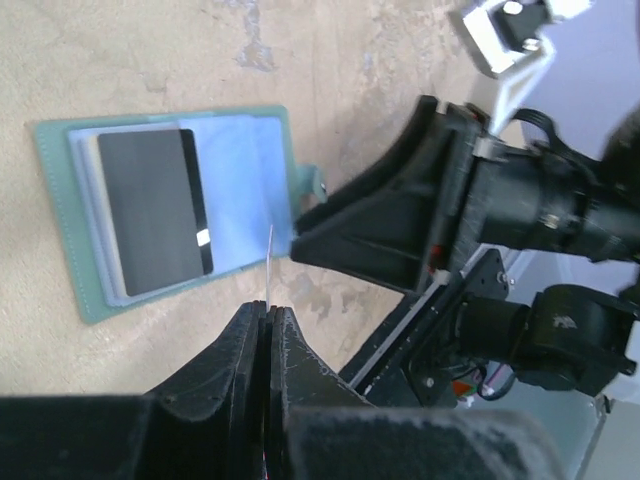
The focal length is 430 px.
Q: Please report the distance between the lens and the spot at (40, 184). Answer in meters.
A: 0.204 m
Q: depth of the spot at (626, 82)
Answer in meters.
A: 0.500 m
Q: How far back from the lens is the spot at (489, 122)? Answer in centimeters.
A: 22.8 cm
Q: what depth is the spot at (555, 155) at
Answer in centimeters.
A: 25.0 cm
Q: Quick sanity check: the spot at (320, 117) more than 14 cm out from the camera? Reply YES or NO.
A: YES
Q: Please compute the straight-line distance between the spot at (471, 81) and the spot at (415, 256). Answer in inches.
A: 12.2 in
